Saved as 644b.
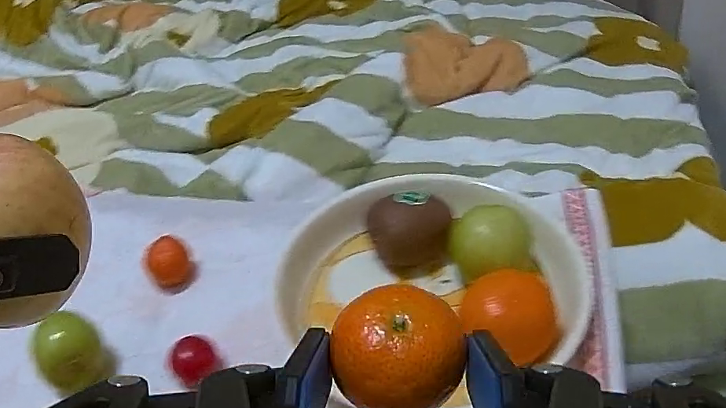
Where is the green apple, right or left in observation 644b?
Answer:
left
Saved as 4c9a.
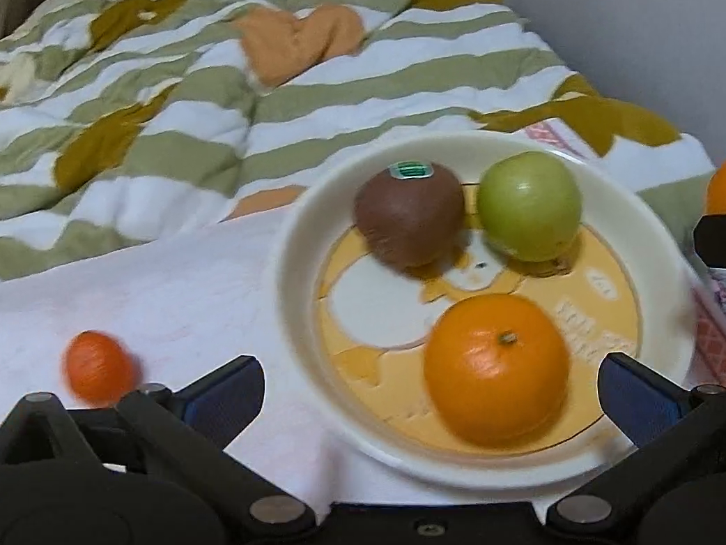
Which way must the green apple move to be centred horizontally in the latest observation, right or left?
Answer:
left
